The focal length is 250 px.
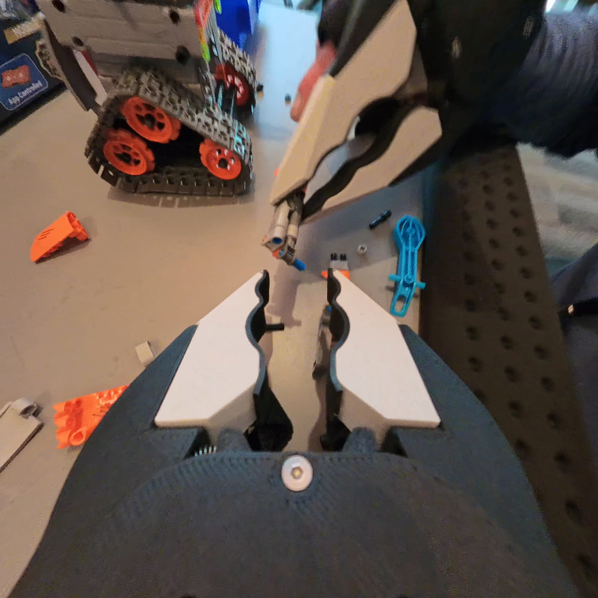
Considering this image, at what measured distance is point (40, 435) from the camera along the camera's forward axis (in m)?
0.143

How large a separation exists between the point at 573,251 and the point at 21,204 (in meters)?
1.948

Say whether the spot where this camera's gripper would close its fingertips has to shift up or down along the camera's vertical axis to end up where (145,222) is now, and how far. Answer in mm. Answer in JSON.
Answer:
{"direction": "up", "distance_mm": 50}

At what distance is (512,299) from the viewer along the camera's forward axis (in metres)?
0.186

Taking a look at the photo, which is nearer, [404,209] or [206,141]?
[206,141]

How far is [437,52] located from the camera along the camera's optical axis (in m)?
0.125

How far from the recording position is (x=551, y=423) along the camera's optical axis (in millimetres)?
150

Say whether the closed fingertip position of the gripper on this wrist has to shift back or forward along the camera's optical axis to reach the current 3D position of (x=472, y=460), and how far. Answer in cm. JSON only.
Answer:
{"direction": "back", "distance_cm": 9.7}

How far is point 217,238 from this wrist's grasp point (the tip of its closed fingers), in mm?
99

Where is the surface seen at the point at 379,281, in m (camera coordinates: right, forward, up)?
(0.066, 0.207, 0.015)

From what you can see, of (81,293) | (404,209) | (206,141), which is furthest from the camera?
(404,209)

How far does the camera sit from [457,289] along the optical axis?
0.610ft

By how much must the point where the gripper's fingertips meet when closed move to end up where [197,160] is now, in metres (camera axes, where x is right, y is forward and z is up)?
(-0.099, 0.093, 0.119)

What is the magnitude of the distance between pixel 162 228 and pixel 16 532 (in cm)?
19.8

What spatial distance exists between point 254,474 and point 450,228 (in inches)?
9.15

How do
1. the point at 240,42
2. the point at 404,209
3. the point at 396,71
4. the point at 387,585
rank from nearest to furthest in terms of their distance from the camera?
the point at 387,585
the point at 396,71
the point at 404,209
the point at 240,42

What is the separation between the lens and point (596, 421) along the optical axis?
6.84 inches

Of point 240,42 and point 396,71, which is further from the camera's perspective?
point 240,42

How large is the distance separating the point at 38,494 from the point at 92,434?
0.134 m

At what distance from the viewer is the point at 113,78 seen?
0.181m

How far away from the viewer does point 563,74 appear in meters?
0.212

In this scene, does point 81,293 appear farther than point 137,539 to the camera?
Yes

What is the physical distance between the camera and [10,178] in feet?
0.725

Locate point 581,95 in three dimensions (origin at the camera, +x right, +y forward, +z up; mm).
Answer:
(250, 222, 181)

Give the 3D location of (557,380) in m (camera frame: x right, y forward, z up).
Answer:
(0.167, 0.162, -0.052)

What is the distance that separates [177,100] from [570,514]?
0.343 meters

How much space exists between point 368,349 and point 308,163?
0.337 feet
